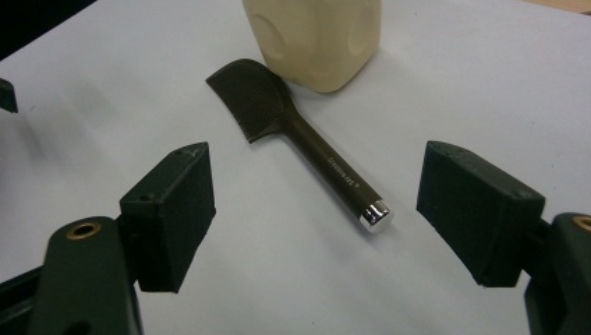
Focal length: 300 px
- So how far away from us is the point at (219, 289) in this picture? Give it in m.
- About 0.19m.
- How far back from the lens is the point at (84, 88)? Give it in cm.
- About 34cm.
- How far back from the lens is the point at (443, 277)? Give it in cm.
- About 16cm.
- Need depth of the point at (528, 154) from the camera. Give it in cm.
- About 19cm.
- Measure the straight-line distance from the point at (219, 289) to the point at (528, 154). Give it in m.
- About 0.21m.
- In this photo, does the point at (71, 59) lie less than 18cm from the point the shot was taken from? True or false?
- False.
